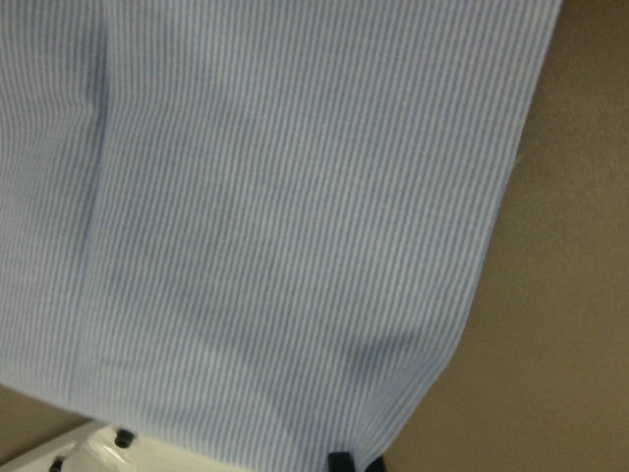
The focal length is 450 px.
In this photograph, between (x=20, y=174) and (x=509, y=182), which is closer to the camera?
(x=509, y=182)

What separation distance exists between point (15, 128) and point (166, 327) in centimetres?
11.8

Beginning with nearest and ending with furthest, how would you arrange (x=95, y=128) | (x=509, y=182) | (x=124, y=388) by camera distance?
(x=509, y=182) → (x=95, y=128) → (x=124, y=388)

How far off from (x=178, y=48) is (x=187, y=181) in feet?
0.186

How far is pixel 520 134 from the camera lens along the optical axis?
0.178 m

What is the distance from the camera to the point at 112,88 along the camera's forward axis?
20.5 centimetres

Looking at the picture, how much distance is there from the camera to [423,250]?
19.4cm

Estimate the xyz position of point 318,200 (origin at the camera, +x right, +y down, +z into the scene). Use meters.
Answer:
(0.001, -0.015, 0.198)

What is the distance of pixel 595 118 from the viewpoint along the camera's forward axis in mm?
171

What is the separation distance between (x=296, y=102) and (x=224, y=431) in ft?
0.527

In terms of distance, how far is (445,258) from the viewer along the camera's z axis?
0.194 meters

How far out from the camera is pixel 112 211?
214 millimetres

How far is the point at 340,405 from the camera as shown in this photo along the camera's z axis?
21.3 cm

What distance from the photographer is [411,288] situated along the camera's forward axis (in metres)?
0.196

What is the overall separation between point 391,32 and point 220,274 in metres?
0.129

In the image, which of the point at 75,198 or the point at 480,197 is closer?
the point at 480,197

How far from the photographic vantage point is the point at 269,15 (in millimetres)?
185

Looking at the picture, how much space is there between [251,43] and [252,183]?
0.058m

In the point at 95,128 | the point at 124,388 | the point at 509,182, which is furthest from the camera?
the point at 124,388

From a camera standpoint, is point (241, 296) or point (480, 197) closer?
point (480, 197)

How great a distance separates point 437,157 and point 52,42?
6.83 inches

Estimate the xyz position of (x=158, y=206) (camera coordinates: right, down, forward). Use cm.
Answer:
(-7.3, -1.3, 21.0)

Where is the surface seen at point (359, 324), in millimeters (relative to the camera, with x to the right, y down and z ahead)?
(19, 40, 202)
